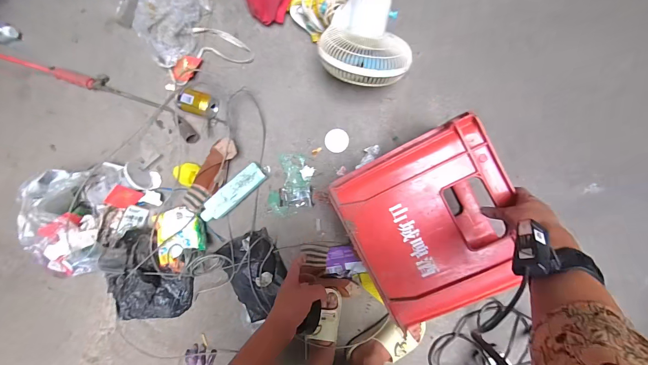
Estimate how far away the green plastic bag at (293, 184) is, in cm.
81.0
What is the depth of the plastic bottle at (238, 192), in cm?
81.0
